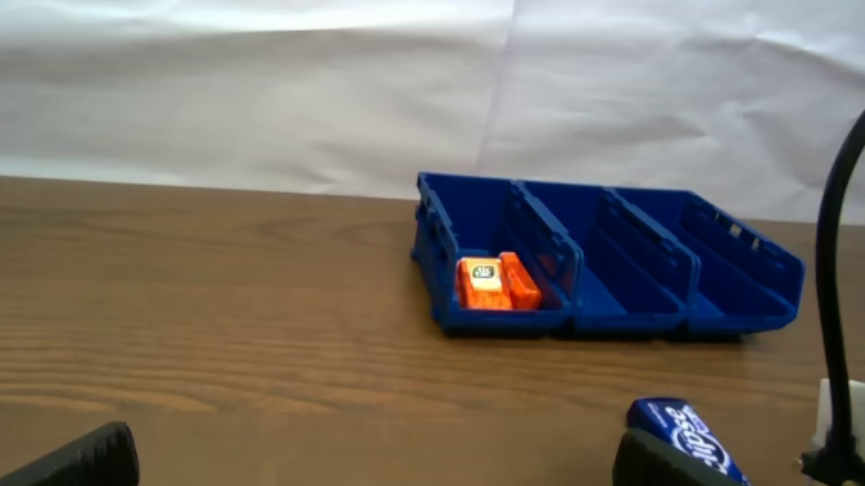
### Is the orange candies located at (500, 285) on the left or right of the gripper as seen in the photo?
Right.

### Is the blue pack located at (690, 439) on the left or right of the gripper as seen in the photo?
Right.

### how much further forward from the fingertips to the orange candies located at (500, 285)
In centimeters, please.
30.1 centimetres.

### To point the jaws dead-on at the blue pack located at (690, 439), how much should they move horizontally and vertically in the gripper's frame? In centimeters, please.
Right 18.6 centimetres / down 14.7 centimetres.

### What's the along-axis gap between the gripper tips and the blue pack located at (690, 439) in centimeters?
16.3 centimetres.

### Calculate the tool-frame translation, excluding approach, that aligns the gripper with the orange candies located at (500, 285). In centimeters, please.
Right 9.3 centimetres / down 11.8 centimetres.

